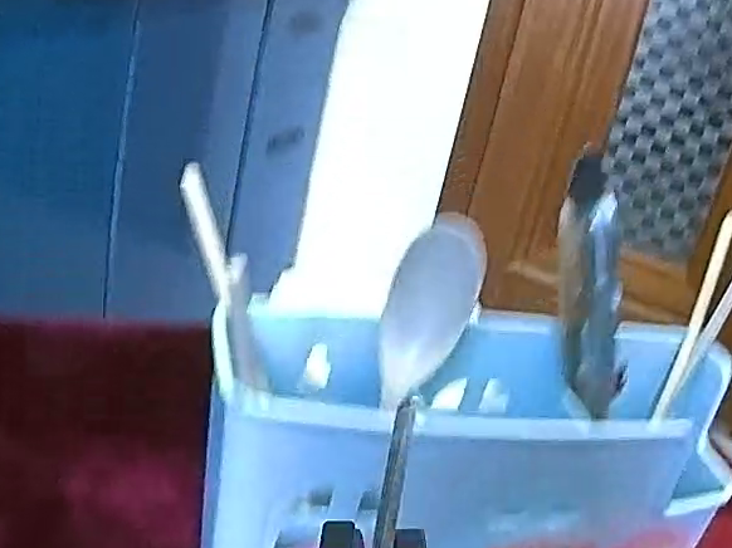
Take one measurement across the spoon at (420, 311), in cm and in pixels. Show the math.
True span ≈ 2.6 cm
Edges: (388, 300), (466, 327)
Span in pixels = √((466 - 388)² + (327 - 300)²) = 83 px
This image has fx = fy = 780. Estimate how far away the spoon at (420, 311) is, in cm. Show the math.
Depth = focal length × true span / span in pixels = 780 × 2.6 / 83 = 24.4 cm
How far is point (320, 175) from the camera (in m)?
1.68
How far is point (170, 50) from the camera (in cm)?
92.2
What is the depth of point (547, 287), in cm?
163.5
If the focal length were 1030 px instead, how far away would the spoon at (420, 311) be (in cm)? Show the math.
Depth = focal length × true span / span in pixels = 1030 × 2.6 / 83 = 32.3 cm
